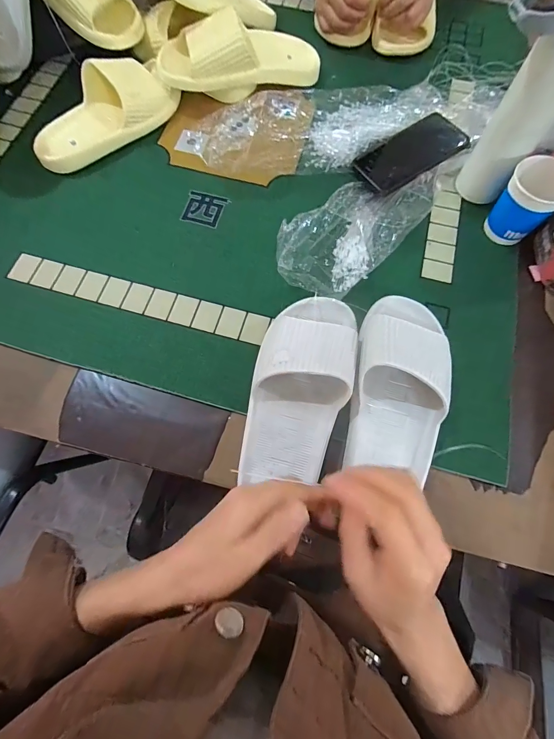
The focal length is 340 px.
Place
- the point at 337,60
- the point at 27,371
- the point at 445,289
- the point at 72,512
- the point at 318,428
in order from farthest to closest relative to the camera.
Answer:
the point at 72,512, the point at 337,60, the point at 445,289, the point at 27,371, the point at 318,428

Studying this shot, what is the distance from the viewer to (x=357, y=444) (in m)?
0.360

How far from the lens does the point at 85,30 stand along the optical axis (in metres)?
0.507

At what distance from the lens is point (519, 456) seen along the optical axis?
371 mm

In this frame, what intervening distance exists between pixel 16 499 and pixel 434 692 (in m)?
0.603

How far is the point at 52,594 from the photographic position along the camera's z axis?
25.9 cm

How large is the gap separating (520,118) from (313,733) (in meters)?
0.567

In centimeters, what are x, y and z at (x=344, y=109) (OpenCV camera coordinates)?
(9.9, -38.3, 50.1)

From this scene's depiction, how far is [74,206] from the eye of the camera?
0.482 meters

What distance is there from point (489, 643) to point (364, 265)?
3.501ft

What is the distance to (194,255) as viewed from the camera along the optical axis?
1.635 feet

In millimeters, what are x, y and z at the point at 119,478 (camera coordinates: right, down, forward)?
(-488, 336, 1050)

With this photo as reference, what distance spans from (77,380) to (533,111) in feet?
1.932

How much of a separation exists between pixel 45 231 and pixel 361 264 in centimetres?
43.0

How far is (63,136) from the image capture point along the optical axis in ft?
1.602

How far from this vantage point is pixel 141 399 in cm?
39.0

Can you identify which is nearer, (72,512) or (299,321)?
(299,321)

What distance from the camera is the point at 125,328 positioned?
16.14 inches

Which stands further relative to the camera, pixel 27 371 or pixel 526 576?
pixel 526 576

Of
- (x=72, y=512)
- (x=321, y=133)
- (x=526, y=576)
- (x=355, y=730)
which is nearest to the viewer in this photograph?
(x=355, y=730)

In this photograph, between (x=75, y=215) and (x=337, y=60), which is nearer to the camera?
(x=75, y=215)

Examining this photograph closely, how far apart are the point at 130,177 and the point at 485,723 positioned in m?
0.691

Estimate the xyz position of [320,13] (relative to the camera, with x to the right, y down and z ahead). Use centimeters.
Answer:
(7.4, -60.0, 57.4)
